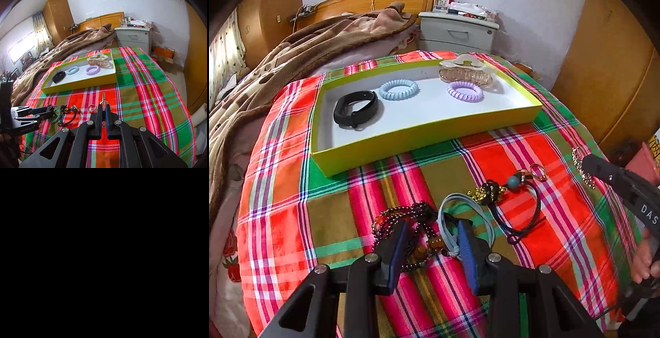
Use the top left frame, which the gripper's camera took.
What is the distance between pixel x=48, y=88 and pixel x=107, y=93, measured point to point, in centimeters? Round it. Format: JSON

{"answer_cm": 20}

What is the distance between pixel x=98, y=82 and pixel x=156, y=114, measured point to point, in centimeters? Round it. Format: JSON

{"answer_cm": 16}

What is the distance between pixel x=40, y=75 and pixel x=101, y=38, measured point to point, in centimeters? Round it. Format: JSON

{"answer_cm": 65}

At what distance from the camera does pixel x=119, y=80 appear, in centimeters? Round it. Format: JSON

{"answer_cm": 22}

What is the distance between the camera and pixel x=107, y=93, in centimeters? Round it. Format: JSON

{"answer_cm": 20}

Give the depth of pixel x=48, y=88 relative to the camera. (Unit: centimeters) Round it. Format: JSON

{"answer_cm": 23}

